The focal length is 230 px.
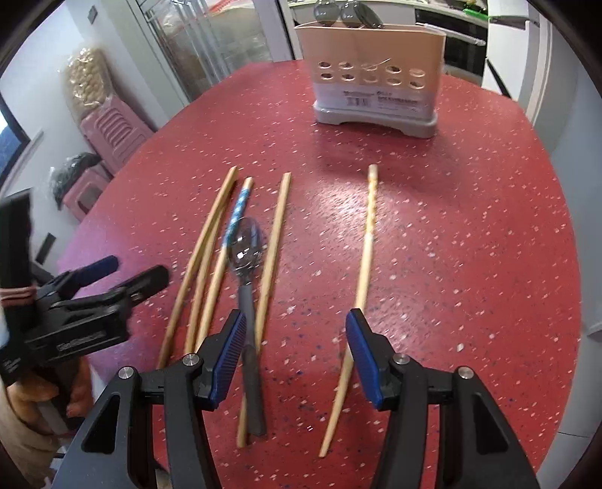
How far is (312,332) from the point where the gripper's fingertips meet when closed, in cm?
2.6

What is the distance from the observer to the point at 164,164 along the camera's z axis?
12.16 inches

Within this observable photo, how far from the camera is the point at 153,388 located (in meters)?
0.061

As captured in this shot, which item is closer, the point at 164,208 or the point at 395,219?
the point at 395,219

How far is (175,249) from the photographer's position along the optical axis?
0.694ft

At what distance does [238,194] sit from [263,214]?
44mm

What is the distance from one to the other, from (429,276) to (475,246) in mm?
55

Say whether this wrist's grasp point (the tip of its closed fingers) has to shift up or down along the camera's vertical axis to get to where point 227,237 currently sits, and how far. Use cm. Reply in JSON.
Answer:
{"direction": "up", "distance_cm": 5.4}

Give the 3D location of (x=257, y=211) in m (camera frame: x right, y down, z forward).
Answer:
(-0.035, -0.042, 0.208)

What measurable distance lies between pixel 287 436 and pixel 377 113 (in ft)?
1.023

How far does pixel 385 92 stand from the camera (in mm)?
185

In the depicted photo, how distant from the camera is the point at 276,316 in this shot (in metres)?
0.159

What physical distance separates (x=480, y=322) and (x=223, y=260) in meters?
0.206

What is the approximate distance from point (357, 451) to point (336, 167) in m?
0.238

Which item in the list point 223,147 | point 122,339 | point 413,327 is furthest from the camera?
point 223,147

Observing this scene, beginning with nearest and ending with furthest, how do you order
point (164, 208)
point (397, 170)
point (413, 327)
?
point (413, 327)
point (397, 170)
point (164, 208)

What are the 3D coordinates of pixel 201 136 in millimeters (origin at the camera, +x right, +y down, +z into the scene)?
(-154, -198, 320)

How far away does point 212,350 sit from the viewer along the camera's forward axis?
0.082 m

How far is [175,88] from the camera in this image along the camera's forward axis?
793 mm

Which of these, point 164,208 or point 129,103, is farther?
point 129,103

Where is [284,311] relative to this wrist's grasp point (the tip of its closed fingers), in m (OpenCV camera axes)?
(-0.009, 0.001, 0.031)

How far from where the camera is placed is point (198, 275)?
189 mm

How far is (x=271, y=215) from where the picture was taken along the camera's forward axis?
202 millimetres

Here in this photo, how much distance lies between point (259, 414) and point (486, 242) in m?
0.217

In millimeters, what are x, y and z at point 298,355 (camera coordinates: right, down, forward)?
(2, 65, 144)

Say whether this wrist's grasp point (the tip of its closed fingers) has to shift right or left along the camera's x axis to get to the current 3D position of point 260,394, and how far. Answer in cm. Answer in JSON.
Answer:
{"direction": "left", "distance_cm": 2.4}

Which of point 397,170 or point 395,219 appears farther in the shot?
point 397,170
